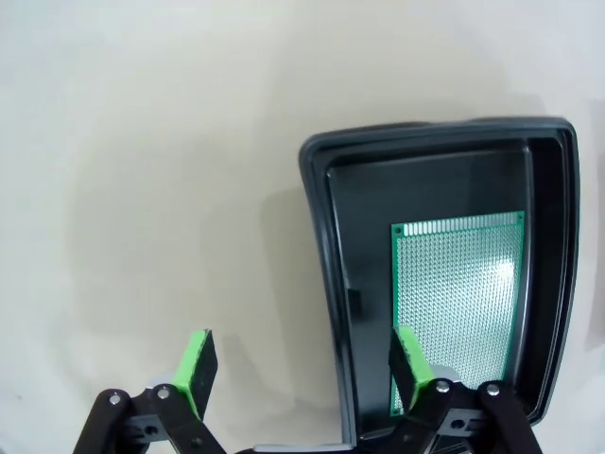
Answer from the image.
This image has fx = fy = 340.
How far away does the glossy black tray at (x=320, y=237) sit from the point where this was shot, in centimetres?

12.9 cm

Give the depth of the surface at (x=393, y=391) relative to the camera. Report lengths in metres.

0.181 m

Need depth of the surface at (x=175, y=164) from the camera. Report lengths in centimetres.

15.0 cm

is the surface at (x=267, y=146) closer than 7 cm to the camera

no

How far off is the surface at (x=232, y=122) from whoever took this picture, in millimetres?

148 mm

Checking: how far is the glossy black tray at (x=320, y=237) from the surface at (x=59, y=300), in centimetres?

16.0 cm

